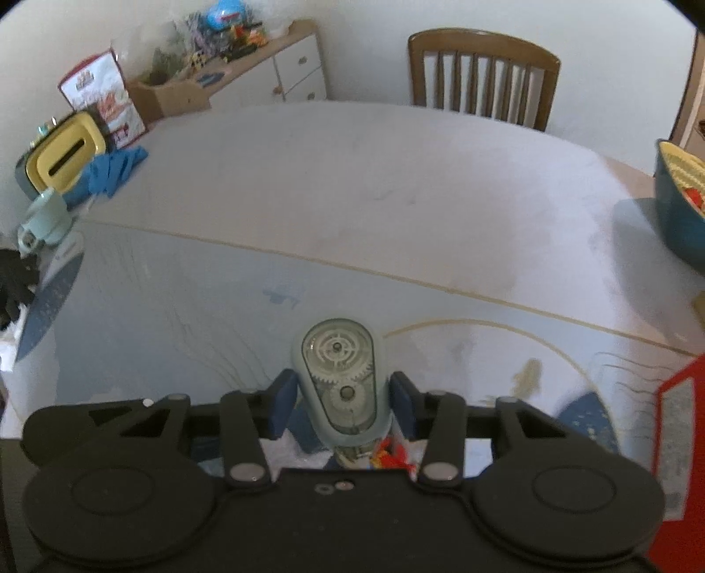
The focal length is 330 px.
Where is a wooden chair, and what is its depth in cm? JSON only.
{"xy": [482, 76], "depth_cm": 79.0}
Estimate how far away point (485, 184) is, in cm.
30.4
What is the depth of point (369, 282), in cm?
25.9
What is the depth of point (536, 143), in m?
0.339
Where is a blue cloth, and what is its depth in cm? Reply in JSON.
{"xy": [112, 172], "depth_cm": 42.1}
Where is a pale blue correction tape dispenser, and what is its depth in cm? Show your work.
Location: (339, 375)
Endpoints: (328, 319), (362, 445)
Size in pixels = √((362 − 328)² + (445 − 319)²) = 131 px
Real size ≈ 5.6 cm
Distance from the camera = focal length × real size ÷ size in pixels = 330 × 5.6 ÷ 131 = 14.1 cm
